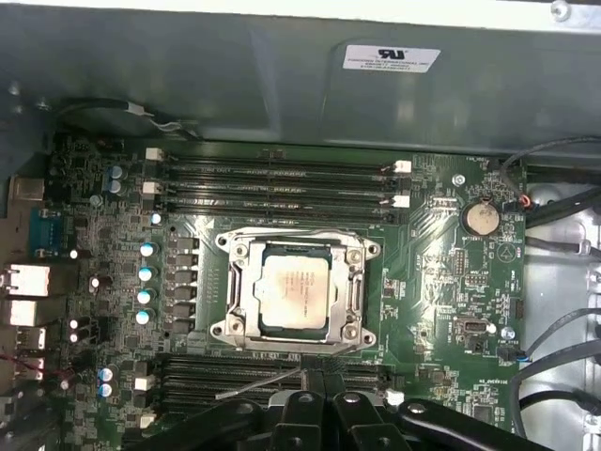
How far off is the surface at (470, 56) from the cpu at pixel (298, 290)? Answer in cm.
15.4 centimetres
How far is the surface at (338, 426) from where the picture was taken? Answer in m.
0.104 metres
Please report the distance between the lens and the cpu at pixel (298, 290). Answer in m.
0.229 metres
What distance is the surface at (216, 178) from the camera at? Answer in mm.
237 millimetres
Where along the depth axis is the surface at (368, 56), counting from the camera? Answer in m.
0.127 metres
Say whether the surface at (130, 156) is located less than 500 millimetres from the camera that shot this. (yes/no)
yes
